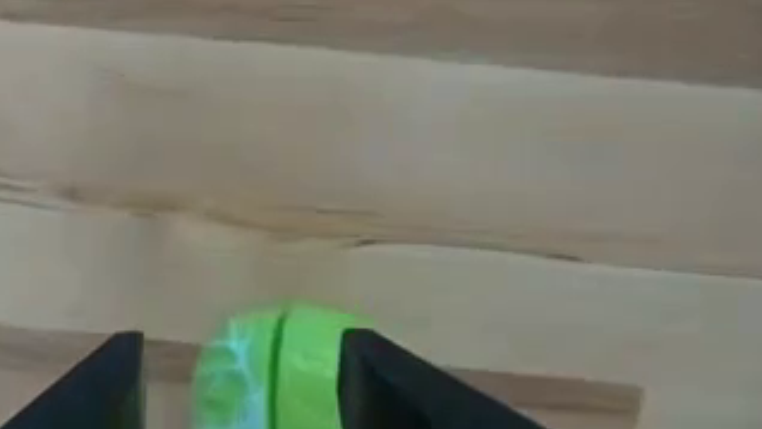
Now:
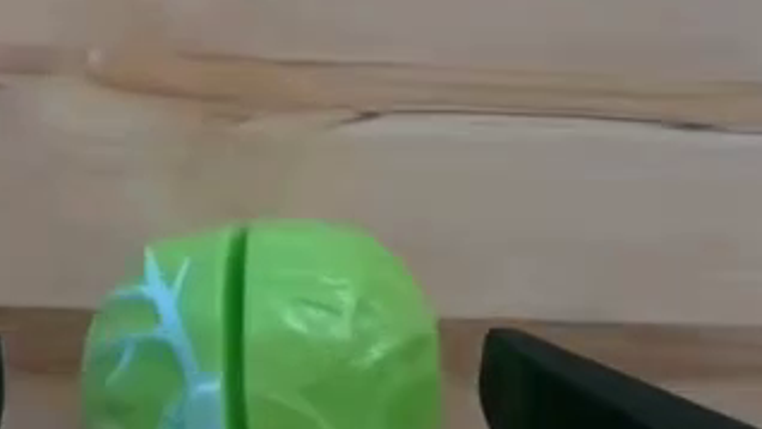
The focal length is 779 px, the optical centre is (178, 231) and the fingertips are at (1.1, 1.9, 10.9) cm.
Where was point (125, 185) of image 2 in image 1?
[222, 276]
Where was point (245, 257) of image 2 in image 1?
[283, 327]
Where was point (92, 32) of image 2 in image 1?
[209, 188]
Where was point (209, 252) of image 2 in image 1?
[265, 323]
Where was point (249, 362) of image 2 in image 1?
[280, 384]
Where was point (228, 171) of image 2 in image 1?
[283, 272]
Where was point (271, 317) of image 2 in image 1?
[291, 362]
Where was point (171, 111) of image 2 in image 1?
[250, 235]
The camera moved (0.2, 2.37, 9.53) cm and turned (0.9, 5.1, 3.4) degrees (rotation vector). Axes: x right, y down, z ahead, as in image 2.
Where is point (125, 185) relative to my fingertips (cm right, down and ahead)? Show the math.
Same point in image 1: (222, 276)
Lens distortion: small
Without the rotation = (222, 276) rotated by (-0.9, -5.1, -3.4) degrees = (156, 288)
Parallax in y = 288 − 185 = 103 px
Pixels from centre = 288 − 231 = 57 px
Depth = (focal length × move down − pixels from centre × move ahead) / parallax = (779 × 2.37 − 57 × 9.53) / 103 = (1846.23 − 543.21) / 103 = 1303.02 / 103 = 12.7 cm
Right of the camera = (x − centre x) × depth / focal length = (125 − 178) × 12.7 / 779 = -0.9 cm
Down from the camera = (y − centre y) × depth / focal length = (185 − 231) × 12.7 / 779 = -0.7 cm
Offset = (right, down, depth) − fingertips = (-0.9, -0.7, 12.7) − (1.1, 1.9, 10.9) = (-2.0, -2.6, 1.8) cm
Between the fingers? no
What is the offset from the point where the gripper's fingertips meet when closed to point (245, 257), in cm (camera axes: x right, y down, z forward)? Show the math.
Same point in image 1: (283, 327)
Lens distortion: small
Without the rotation = (283, 327) rotated by (-0.9, -5.1, -3.4) degrees = (219, 334)
Parallax in y = 334 − 257 = 77 px
Pixels from centre = 334 − 231 = 103 px
Depth = (focal length × move down − pixels from centre × move ahead) / parallax = (779 × 2.37 − 103 × 9.53) / 77 = (1846.23 − 981.59) / 77 = 864.64 / 77 = 11.2 cm
Right of the camera = (x − centre x) × depth / focal length = (245 − 178) × 11.2 / 779 = 1.0 cm
Down from the camera = (y − centre y) × depth / focal length = (257 − 231) × 11.2 / 779 = 0.4 cm
Offset = (right, down, depth) − fingertips = (1.0, 0.4, 11.2) − (1.1, 1.9, 10.9) = (-0.1, -1.5, 0.3) cm
Between the fingers? maybe
